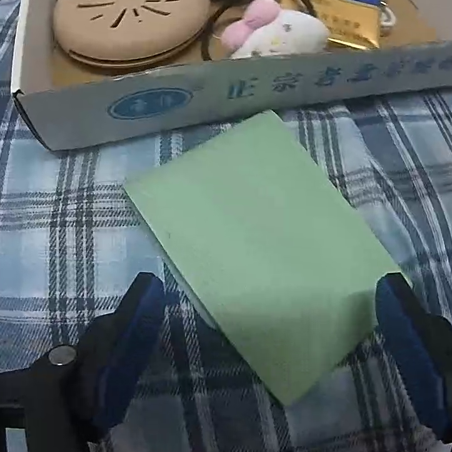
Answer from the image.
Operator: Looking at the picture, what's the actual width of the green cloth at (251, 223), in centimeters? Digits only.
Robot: 9.4
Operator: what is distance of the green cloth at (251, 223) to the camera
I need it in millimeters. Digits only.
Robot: 137
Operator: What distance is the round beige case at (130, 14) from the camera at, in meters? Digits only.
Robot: 0.163
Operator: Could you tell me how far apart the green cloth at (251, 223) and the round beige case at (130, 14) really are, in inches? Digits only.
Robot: 4.5
